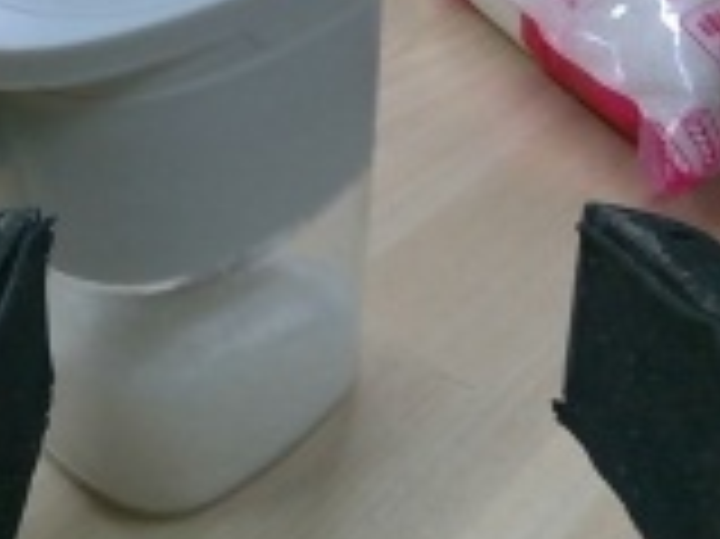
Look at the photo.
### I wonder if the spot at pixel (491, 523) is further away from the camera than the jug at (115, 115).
Yes.

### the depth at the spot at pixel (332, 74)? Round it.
16 cm.

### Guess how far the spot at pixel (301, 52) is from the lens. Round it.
15 cm.

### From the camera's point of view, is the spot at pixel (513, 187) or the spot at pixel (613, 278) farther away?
The spot at pixel (513, 187).

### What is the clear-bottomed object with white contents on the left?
It is a plastic storage container with a lid.

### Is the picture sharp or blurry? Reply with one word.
Blurry

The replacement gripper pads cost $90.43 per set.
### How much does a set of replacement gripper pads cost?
A set of replacement gripper pads costs $90.43.

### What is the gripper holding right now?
Nothing, its jaws are open

